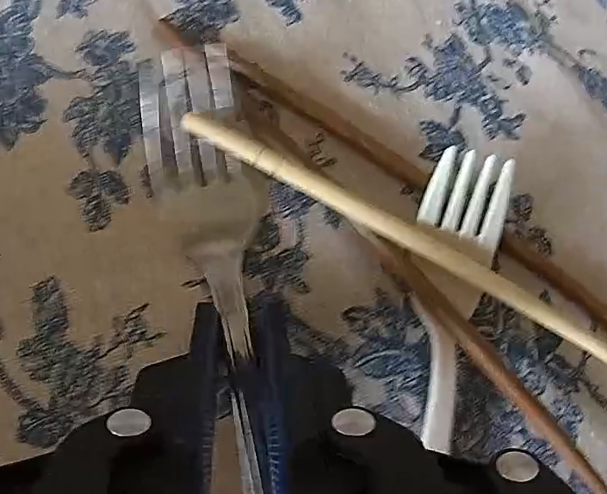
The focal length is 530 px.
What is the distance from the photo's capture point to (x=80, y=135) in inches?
5.70

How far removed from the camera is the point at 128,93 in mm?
152

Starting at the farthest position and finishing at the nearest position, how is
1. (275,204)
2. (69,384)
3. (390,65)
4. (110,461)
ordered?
(390,65) > (275,204) > (69,384) > (110,461)

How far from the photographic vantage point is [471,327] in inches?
5.28

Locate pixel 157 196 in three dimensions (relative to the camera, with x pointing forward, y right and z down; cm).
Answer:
(14.1, -4.0, -1.4)

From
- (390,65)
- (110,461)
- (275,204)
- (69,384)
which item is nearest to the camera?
(110,461)

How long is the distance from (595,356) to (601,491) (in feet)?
0.137

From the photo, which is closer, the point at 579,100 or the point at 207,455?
the point at 207,455

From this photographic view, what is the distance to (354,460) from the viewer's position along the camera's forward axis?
3.07 inches

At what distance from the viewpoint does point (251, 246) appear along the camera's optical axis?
0.461 ft

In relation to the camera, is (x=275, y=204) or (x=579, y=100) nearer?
(x=275, y=204)

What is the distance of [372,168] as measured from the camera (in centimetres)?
15.4

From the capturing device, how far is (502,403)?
0.135 m

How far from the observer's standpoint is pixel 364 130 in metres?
0.158

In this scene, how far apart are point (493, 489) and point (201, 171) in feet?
0.352

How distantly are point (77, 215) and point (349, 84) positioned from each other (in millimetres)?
92

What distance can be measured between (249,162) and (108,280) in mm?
49

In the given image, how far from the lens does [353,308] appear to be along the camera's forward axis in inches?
5.46

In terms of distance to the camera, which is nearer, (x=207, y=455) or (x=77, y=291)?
(x=207, y=455)

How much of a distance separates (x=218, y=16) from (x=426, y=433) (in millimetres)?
144

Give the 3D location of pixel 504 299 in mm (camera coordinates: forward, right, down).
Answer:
(138, 55, 15)

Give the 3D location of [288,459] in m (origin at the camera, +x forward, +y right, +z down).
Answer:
(0.079, -0.002, 0.033)

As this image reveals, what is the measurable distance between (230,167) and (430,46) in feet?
0.286
